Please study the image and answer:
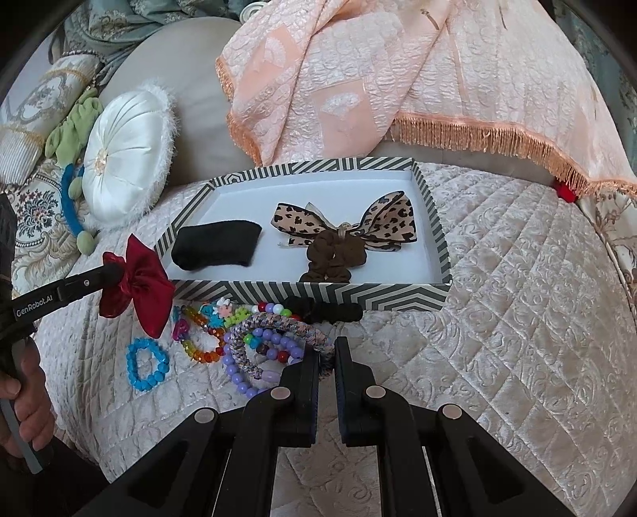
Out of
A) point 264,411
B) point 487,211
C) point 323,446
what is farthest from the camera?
point 487,211

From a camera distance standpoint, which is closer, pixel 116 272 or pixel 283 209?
pixel 116 272

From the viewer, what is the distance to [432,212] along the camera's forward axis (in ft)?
0.724

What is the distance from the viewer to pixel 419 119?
0.990ft

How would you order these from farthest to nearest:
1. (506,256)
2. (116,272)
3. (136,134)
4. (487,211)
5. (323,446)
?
(136,134) → (487,211) → (506,256) → (116,272) → (323,446)

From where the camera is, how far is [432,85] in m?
0.253

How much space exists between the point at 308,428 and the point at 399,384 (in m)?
0.110

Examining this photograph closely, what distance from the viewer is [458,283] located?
201mm

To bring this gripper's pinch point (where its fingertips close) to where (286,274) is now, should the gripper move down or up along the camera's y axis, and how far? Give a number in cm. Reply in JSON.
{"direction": "up", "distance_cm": 4.4}

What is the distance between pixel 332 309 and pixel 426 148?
33.9 cm

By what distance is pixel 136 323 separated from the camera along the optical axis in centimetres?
23.5

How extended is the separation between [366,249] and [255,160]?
1.181 feet

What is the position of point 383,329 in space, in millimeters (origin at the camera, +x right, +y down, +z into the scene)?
(50, 37, 187)

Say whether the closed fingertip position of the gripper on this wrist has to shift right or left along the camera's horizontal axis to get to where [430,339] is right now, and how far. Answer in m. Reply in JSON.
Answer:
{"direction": "right", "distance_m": 0.083}

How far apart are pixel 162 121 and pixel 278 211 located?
0.431 m

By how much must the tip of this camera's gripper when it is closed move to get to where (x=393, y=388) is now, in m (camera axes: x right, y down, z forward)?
(0.049, 0.037, 0.025)

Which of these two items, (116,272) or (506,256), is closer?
(116,272)

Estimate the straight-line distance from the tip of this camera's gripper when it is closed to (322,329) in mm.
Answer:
67

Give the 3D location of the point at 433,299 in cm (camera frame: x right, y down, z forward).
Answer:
(8.6, 1.3, 17.4)

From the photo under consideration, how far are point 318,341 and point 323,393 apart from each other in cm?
7.1

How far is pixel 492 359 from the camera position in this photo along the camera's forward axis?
0.487 ft

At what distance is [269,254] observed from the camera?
0.262 metres

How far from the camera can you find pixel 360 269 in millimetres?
226

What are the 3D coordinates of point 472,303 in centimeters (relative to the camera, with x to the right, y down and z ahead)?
(13.2, 1.8, 18.4)

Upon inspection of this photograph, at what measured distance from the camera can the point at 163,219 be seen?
1.332 ft

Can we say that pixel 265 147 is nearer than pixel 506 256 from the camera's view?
No

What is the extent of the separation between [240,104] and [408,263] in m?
0.399
